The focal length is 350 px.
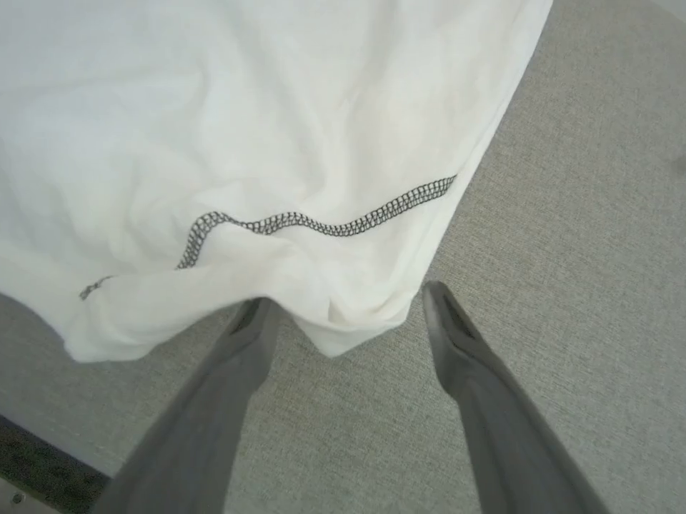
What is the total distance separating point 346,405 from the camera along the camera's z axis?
6.14 inches

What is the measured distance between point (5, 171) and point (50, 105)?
3.7 cm

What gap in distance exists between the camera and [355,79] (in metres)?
0.19

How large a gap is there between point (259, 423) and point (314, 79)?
0.17 meters

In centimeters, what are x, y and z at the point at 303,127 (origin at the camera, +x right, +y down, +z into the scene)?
(-2.0, -6.4, 17.4)

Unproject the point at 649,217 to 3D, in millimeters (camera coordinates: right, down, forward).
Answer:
(184, -24, 209)

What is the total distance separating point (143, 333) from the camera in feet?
0.37

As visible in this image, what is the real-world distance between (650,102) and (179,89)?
298 millimetres

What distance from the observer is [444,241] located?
17.8cm

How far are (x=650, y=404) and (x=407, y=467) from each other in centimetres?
13.8

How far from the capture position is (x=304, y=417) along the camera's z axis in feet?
0.50

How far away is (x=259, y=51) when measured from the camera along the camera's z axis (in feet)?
0.60

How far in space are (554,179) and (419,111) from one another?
3.50 inches

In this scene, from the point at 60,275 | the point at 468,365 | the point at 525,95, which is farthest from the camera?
the point at 525,95

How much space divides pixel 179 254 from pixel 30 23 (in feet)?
0.51

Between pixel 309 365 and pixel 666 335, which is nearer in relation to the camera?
pixel 309 365

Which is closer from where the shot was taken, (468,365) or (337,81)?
(468,365)

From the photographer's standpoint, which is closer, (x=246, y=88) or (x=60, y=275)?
(x=60, y=275)

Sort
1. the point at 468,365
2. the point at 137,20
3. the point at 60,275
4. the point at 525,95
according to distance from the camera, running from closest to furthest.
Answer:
the point at 468,365 < the point at 60,275 < the point at 137,20 < the point at 525,95

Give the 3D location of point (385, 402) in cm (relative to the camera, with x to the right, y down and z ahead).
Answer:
(1.9, 6.5, 15.8)

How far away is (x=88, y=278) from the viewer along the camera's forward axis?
14.5cm

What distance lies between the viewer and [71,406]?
14.6cm

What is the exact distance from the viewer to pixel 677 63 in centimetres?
25.3
